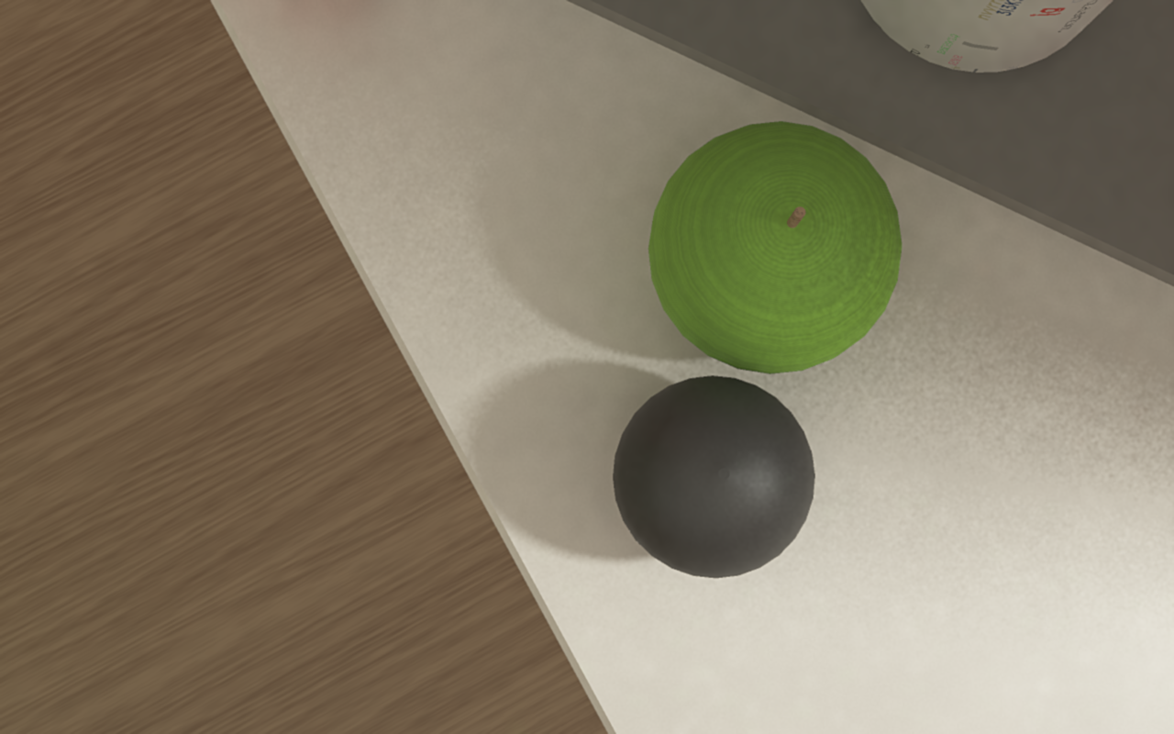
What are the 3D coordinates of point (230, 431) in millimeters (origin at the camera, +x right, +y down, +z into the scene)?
(-312, 57, 1096)

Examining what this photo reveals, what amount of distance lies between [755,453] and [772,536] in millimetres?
21

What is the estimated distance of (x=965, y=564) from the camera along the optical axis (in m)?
0.33

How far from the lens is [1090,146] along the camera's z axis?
339 millimetres

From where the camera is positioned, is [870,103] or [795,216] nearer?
[795,216]

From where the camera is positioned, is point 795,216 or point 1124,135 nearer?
point 795,216

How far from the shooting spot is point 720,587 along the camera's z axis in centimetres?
33.3

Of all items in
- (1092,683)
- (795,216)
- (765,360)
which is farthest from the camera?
(1092,683)

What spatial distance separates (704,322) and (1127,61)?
146 mm

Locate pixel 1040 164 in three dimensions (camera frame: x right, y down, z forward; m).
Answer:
(0.122, -0.055, 0.338)

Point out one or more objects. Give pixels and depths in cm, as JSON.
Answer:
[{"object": "ball", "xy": [714, 476], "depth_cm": 28.7}]

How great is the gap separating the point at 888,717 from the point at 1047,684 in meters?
0.04

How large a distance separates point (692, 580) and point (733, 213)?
10.3cm

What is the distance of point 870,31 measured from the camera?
0.34 meters

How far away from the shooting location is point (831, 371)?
34.0 centimetres

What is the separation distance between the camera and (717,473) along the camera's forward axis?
0.29 metres

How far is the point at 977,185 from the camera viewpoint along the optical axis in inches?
13.37

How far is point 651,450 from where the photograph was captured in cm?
29.4
